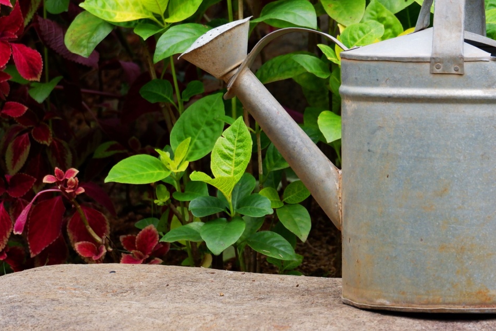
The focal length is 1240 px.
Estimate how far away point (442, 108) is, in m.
1.075
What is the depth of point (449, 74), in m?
1.068
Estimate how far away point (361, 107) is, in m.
1.109
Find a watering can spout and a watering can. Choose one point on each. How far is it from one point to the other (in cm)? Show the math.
Watering can spout: at (267, 110), depth ≈ 117.5 cm
Watering can: at (441, 148), depth ≈ 107.8 cm
Offset in the image plane ≈ 15.6 cm
Depth offset = 117.5 − 107.8 = 9.7 cm
Straight-line distance = √(offset in the image plane² + depth offset²) = √(15.6² + 9.7²) = 18.4 cm
